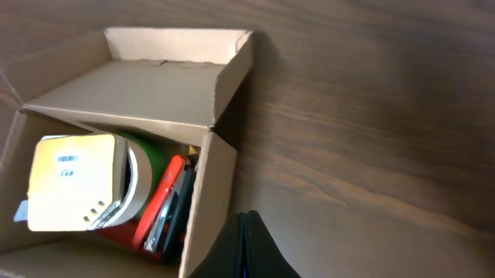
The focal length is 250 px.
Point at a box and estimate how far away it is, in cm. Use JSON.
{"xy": [145, 81], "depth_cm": 27.1}
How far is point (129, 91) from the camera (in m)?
0.252
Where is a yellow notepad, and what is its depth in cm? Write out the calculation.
Position in the image: (74, 190)
Edges: (76, 136), (76, 230)
Span in the image = 230 − 136 = 94 px
Real span ≈ 7.6 cm
Distance = focal length × real span / span in the image = 250 × 7.6 / 94 = 20.2 cm
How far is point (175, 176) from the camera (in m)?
0.250
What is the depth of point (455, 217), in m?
0.235
